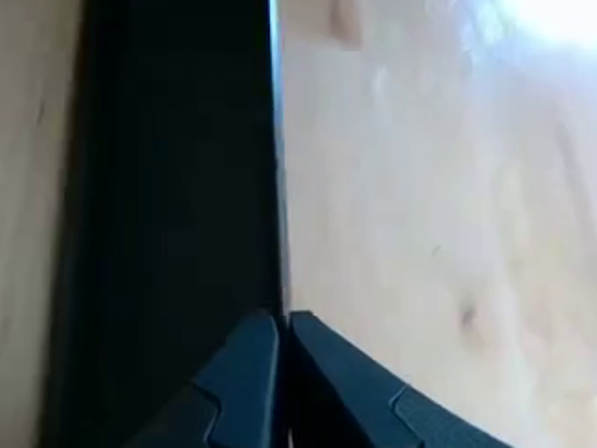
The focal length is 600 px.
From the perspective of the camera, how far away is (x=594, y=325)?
213 mm

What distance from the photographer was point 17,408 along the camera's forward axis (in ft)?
0.385

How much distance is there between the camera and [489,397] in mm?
180

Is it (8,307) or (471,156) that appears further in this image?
(471,156)

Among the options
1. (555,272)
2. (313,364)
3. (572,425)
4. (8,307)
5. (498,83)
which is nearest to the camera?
(313,364)

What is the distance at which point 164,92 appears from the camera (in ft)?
0.455

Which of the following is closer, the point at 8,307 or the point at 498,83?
the point at 8,307

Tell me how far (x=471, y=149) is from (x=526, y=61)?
61mm

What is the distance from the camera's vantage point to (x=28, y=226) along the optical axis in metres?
0.132

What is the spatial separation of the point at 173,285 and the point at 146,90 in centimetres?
5.3

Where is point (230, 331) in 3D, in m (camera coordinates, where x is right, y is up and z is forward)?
(-0.012, -0.019, 0.104)

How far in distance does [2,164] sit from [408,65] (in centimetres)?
14.1

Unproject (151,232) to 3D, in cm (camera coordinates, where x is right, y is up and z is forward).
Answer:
(-3.2, -0.2, 12.6)

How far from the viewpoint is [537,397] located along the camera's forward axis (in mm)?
189

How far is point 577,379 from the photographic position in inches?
7.86

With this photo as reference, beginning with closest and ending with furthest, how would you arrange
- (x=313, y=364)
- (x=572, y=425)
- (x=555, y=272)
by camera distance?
(x=313, y=364)
(x=572, y=425)
(x=555, y=272)

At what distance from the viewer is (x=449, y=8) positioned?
0.239 meters

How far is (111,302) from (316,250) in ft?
0.207

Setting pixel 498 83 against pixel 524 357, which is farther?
pixel 498 83

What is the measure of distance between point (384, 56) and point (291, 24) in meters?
0.036

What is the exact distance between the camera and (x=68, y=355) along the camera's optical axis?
12.5 centimetres

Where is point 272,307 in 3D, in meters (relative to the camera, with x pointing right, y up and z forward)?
(-0.005, -0.014, 0.103)

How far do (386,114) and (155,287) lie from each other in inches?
4.38
